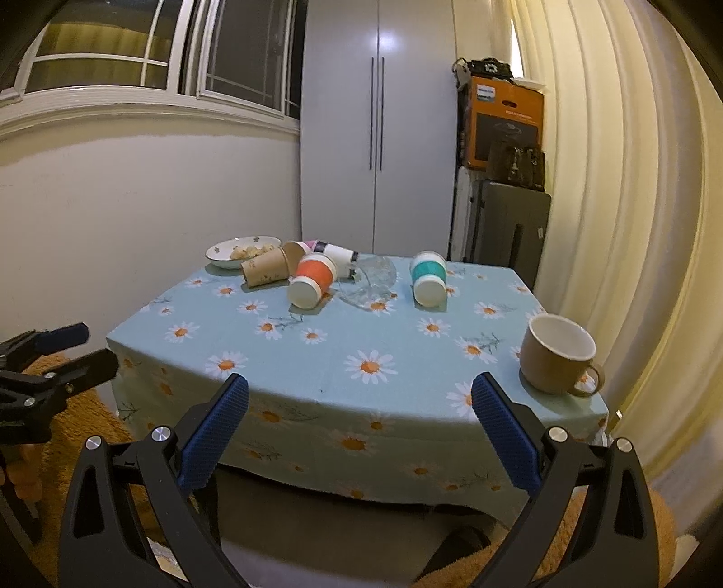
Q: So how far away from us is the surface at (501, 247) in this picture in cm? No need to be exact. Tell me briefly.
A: 122 centimeters or so.
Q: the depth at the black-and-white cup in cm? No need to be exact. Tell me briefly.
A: About 56 centimeters.
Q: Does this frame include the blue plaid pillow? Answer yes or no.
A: No.
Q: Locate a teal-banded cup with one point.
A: (427, 278)
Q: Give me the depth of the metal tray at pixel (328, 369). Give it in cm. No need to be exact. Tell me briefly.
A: I don't see the metal tray anywhere in the frame.
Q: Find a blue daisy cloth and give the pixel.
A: (339, 344)
